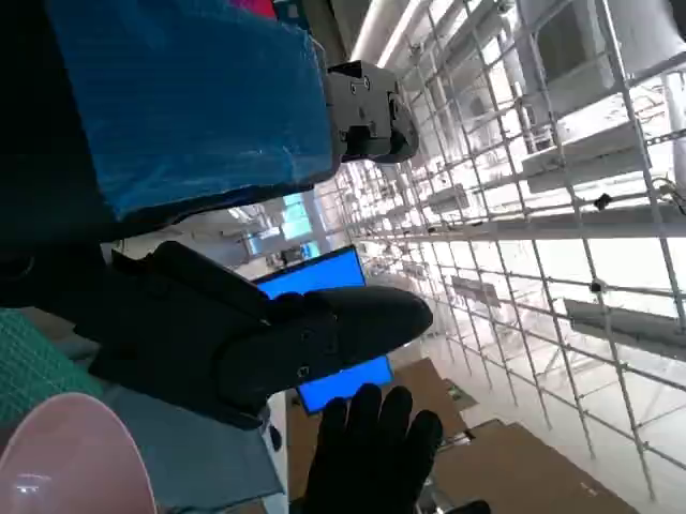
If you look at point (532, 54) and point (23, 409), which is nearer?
point (23, 409)

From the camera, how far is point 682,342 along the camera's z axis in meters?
2.67

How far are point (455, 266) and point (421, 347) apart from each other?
4.153 ft

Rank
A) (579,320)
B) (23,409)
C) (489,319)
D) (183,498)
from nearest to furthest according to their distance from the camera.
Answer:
(23,409) < (183,498) < (579,320) < (489,319)

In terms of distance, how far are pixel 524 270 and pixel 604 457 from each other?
171.3 cm

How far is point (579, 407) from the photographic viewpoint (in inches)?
145.97

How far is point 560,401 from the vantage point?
3992 mm

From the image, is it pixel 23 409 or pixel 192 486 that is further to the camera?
pixel 192 486

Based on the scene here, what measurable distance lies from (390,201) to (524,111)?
2.83 metres

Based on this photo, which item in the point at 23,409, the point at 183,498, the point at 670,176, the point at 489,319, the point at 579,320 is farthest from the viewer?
the point at 489,319

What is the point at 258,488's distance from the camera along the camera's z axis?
1091mm

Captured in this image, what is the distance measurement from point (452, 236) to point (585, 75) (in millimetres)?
2381

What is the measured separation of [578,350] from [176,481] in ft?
11.75

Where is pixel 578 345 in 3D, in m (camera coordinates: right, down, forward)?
(2.072, 0.751, 3.654)

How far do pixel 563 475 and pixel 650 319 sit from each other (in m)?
1.28

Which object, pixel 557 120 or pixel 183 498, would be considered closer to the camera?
pixel 183 498

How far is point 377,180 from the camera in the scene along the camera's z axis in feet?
19.57

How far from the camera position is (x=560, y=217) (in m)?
3.34

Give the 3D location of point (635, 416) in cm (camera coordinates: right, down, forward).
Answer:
(226.1, 120.7, 320.6)

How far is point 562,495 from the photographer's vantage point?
9.329ft

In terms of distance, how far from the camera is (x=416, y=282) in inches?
244.02

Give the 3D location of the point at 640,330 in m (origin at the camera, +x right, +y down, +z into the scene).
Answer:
(2.129, 0.504, 2.965)

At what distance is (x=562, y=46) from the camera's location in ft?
9.16
